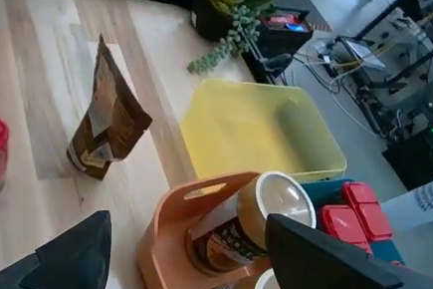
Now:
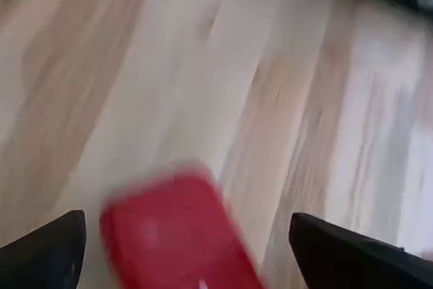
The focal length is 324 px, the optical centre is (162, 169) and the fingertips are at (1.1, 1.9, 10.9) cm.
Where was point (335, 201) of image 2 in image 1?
[61, 100]
